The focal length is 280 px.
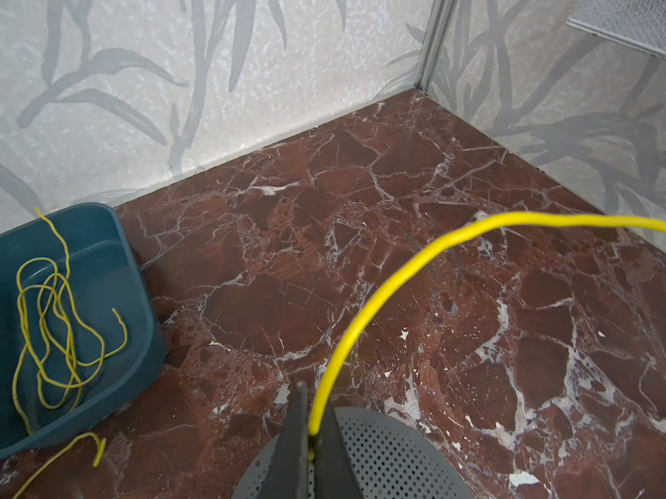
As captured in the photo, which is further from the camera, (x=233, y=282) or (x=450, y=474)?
(x=233, y=282)

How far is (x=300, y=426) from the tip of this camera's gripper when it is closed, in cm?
1.9

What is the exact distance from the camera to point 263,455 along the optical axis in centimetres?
21.7

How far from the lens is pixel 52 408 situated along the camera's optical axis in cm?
26.9

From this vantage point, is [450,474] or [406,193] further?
[406,193]

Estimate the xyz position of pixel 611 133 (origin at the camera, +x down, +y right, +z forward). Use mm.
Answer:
(-180, 458, 500)

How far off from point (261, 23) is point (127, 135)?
0.859 ft

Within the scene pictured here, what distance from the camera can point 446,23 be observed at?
619 mm

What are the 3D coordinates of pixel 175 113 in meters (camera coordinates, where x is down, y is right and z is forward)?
(-0.203, -0.253, 0.429)

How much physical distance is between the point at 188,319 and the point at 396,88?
2.173 ft

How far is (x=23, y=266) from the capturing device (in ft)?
1.056

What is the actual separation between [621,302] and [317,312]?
0.398 metres

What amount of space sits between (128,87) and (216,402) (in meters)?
0.408

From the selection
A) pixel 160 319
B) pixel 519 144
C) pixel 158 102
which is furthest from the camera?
pixel 519 144

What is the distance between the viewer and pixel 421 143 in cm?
55.7

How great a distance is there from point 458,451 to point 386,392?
0.269 feet

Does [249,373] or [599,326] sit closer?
[249,373]

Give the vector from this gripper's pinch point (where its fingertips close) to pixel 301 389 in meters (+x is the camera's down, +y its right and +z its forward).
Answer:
(0.086, -0.026, 0.197)

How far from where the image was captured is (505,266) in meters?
0.414

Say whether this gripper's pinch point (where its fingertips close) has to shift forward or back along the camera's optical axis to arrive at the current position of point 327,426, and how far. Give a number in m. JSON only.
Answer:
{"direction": "back", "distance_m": 0.018}

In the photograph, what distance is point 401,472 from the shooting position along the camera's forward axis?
0.220m

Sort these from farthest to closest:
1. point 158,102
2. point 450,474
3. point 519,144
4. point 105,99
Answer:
point 519,144, point 158,102, point 105,99, point 450,474

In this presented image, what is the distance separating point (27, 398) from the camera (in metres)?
0.267

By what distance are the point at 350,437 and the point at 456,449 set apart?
5.17 inches

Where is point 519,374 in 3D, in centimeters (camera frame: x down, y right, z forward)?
(13.2, 21.0, 33.6)

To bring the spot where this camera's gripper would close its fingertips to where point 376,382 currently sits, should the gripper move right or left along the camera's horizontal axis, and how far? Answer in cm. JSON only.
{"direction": "right", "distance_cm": 5.5}

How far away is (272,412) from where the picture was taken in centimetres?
29.2
